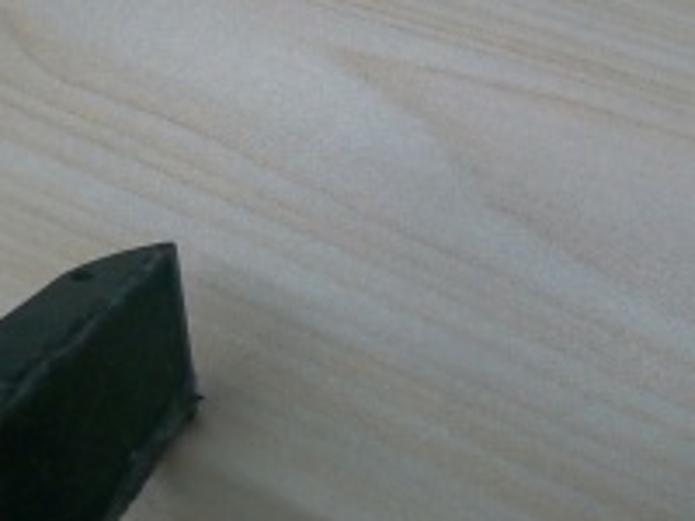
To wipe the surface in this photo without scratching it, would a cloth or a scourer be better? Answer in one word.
Cloth

The surface at (x=474, y=342) is it farther from camera than the surface at (x=53, y=397)?
yep

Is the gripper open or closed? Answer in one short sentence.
I can't tell, because only one dark finger-like part is in view.

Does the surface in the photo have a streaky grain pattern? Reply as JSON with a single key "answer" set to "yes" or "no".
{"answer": "yes"}

